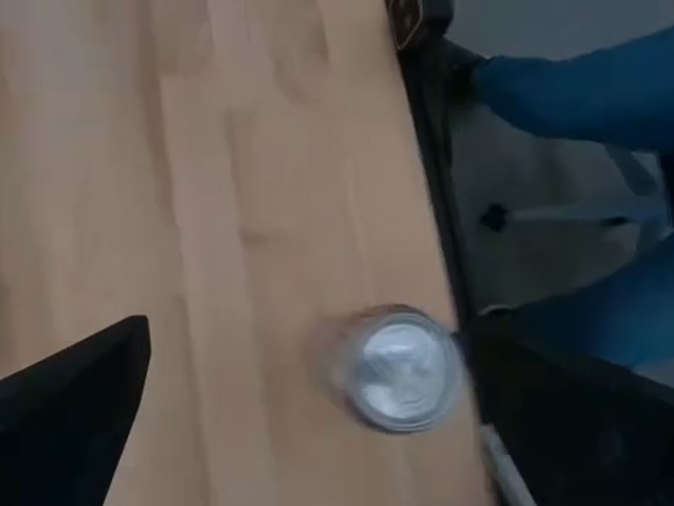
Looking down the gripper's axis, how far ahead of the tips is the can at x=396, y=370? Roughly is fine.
10 cm
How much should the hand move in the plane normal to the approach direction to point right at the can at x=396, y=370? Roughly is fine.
5 cm right / 7 cm down
